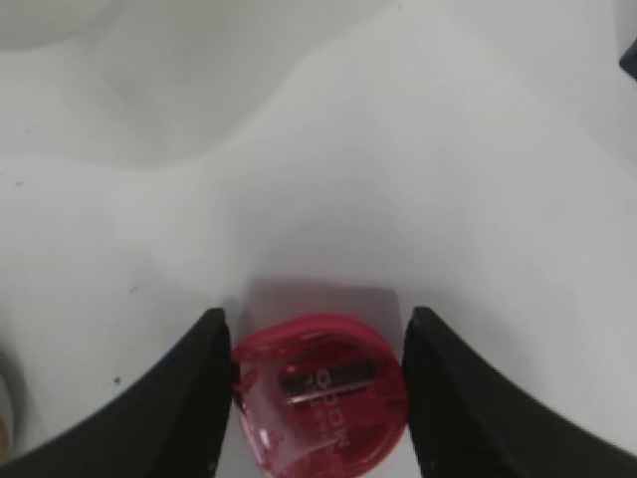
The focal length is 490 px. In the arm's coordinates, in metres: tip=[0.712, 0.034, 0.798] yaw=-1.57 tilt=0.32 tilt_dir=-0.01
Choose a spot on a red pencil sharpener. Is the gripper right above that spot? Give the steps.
Red pencil sharpener: pixel (323, 389)
Where the gripper would land: (315, 322)
Gap right in the image ≈ 0.002 m
Gap up in the image ≈ -0.010 m
Image right, in the arm's axes = (cos(yaw), sin(yaw)) = (cos(-1.57), sin(-1.57)) = (0.001, -1.000)
Image up, in the arm's axes = (-sin(yaw), cos(yaw)) = (1.000, 0.001)
Move = gap right × image right + gap up × image up = 0.002 × (0.001, -1.000) + (-0.010) × (1.000, 0.001) = (-0.010, -0.002) m
Target = tip + move = (0.712, 0.034) + (-0.010, -0.002) = (0.702, 0.032) m
Length of the move = √((-0.010)² + (-0.002)²) = 0.010 m
Lined up (within 0.02 m)? 0.010 < 0.02, so yes
